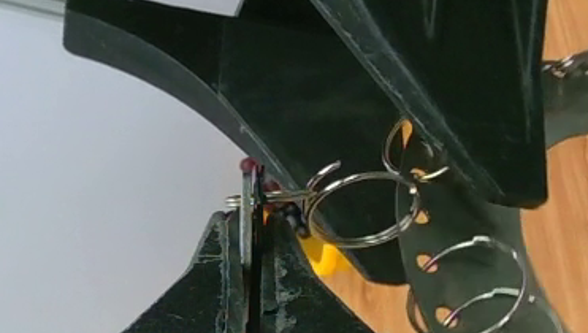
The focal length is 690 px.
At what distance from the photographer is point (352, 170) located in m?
0.187

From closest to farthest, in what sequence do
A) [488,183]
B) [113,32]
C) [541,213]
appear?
[488,183]
[113,32]
[541,213]

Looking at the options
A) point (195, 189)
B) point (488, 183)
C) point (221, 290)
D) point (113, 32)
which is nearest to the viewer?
point (221, 290)

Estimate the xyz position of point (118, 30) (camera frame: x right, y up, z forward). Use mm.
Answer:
(-49, 38, 187)

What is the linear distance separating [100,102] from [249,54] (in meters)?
0.738

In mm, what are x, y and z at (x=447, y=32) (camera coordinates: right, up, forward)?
(30, 27, 137)

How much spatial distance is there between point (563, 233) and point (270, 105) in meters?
0.345

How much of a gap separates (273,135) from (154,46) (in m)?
0.041

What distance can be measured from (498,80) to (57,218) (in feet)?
2.419

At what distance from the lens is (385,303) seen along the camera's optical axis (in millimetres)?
664

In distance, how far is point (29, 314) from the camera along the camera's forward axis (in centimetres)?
73.5

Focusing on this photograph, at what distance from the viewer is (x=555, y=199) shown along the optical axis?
484 mm

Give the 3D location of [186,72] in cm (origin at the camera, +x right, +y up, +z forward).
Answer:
(-3.0, 2.6, 18.8)

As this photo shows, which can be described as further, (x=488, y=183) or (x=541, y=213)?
(x=541, y=213)

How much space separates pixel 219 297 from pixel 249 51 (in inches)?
4.37

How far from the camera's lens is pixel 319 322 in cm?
8.9

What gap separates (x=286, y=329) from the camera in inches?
3.39

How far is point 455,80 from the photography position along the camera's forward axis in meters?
0.134

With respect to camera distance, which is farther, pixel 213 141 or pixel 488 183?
pixel 213 141

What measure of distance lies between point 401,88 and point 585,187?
371 millimetres

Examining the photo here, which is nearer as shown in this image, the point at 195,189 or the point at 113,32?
the point at 113,32

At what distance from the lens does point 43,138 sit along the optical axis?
834 millimetres

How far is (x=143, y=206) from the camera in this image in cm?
84.9
